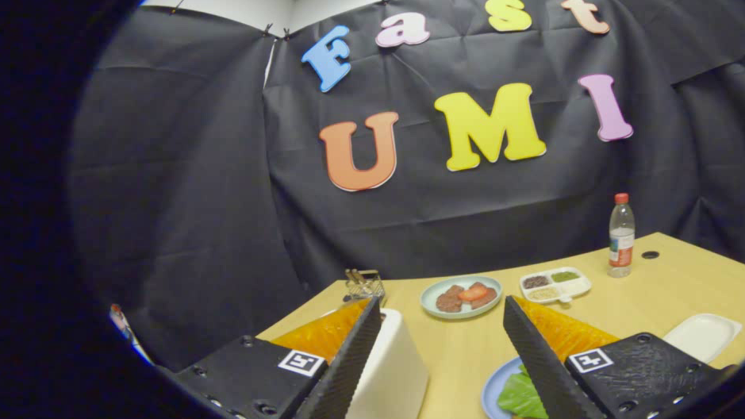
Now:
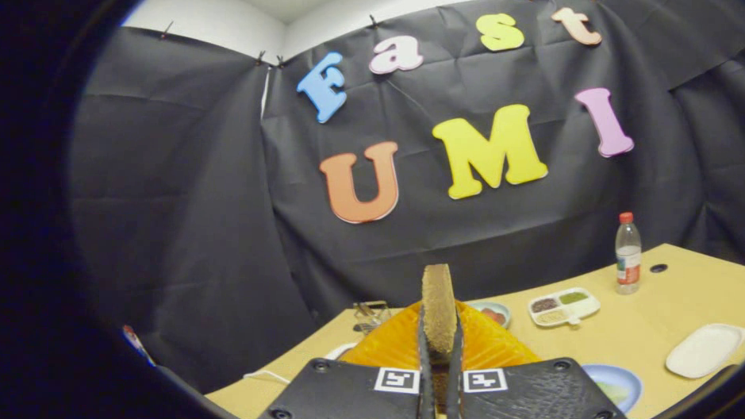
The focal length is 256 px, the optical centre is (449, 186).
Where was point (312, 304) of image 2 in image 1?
[302, 274]
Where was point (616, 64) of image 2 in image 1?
[621, 54]
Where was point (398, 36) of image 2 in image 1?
[406, 13]
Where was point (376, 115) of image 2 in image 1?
[379, 86]
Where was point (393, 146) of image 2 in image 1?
[393, 116]
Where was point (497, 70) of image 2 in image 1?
[503, 49]
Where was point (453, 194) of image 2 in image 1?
[451, 166]
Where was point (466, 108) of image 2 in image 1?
[469, 83]
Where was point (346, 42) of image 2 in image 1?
[353, 16]
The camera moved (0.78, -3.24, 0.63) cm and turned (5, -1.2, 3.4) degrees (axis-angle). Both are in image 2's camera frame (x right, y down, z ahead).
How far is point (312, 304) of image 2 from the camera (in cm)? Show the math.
Match in image 1: (302, 274)
Lens distortion: too large to triangulate
Depth by eye ≈ 81.2 cm
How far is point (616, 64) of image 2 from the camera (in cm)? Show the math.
Match in image 1: (621, 54)
Lens distortion: too large to triangulate
Depth by eye ≈ 80.0 cm
